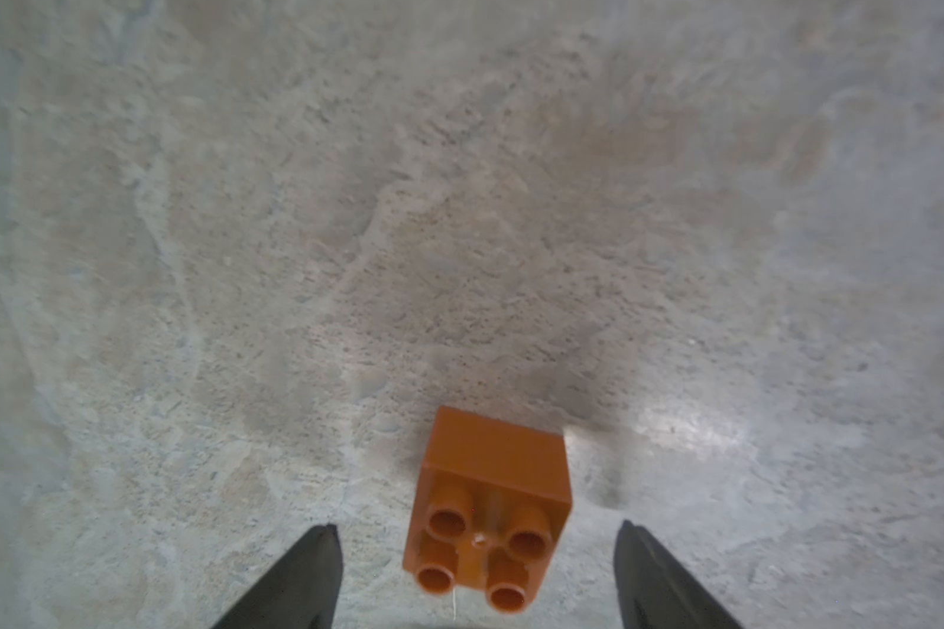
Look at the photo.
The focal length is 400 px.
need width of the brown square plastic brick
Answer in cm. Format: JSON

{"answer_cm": 3.0}

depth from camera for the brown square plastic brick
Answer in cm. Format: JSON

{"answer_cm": 7.9}

